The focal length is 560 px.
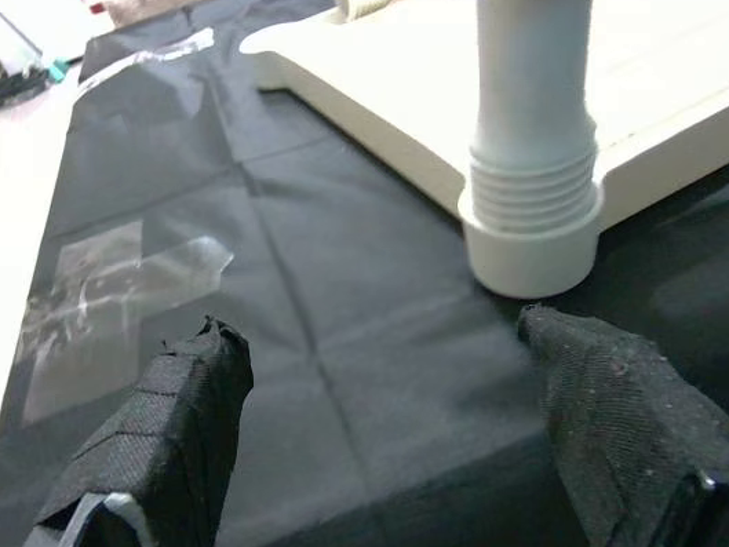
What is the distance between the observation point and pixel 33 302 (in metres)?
0.327

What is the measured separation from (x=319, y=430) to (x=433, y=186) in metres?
0.154

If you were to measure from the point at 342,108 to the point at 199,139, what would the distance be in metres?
0.133

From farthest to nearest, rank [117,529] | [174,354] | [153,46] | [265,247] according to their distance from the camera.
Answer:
[153,46], [265,247], [174,354], [117,529]

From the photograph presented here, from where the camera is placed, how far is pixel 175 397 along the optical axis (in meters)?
0.075

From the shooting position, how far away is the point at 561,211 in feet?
0.699

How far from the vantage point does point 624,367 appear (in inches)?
3.02

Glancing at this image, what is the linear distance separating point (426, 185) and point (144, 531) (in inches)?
10.86

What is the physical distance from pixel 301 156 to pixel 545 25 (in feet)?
0.780

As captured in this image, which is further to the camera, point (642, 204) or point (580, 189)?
point (642, 204)

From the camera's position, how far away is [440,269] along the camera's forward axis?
0.896 feet

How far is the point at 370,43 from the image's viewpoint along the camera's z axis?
1.512ft

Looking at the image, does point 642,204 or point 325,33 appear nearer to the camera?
point 642,204

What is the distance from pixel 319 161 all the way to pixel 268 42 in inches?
7.06

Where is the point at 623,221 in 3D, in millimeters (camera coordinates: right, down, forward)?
(122, -24, 268)

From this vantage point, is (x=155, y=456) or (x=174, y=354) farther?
(x=174, y=354)

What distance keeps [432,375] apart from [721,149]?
17.6 centimetres

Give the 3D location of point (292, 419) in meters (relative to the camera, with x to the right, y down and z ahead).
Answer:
(-0.028, 0.058, 0.222)

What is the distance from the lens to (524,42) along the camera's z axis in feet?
0.599

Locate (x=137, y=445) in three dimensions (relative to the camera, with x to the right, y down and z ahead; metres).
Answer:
(-0.027, 0.021, 0.066)

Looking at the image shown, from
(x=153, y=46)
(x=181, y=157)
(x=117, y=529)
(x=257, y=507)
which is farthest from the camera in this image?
(x=153, y=46)

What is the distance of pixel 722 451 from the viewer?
2.48 inches

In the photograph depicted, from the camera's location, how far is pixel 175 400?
74 millimetres
